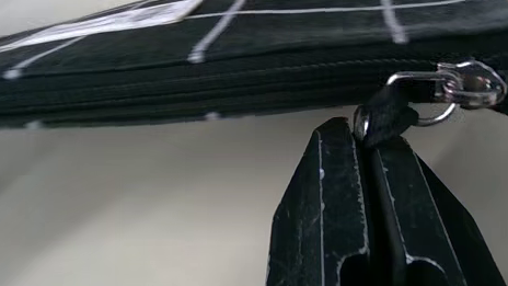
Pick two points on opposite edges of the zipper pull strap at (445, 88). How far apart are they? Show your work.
Physical size ≈ 2.8 cm
Edge pixels: (355, 118), (496, 72)
Size in pixels = √((496 - 355)² + (118 - 72)²) = 148 px
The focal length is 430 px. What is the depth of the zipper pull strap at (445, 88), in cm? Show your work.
Distance = focal length · physical size / size in pixels = 430 · 2.8 / 148 = 8.1 cm
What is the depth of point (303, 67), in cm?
8.6
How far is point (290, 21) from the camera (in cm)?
10.5
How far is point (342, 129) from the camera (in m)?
0.080
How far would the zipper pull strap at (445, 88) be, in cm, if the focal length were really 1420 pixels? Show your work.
Distance = focal length · physical size / size in pixels = 1420 · 2.8 / 148 = 26.9 cm
